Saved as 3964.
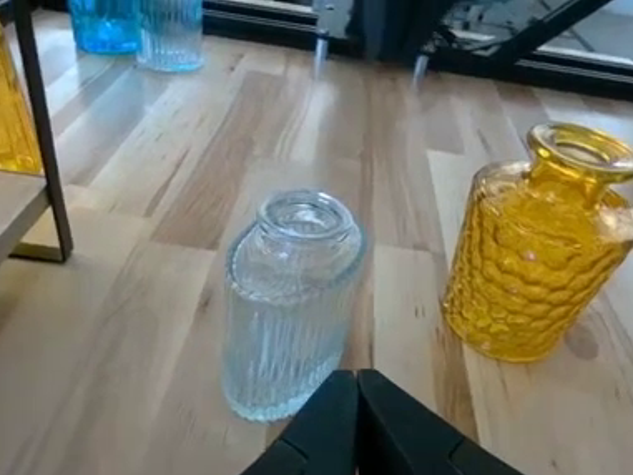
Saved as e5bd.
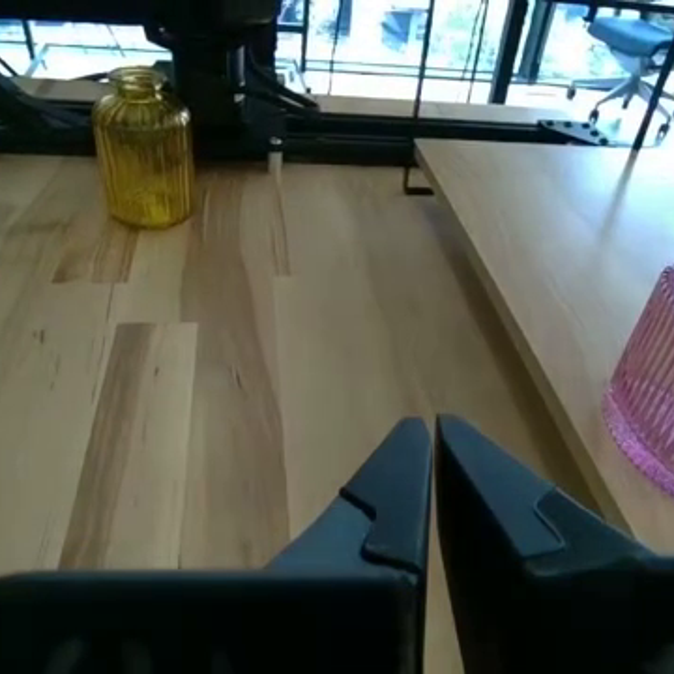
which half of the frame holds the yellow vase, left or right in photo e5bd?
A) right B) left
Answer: B)
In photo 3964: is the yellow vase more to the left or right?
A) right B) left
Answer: A)
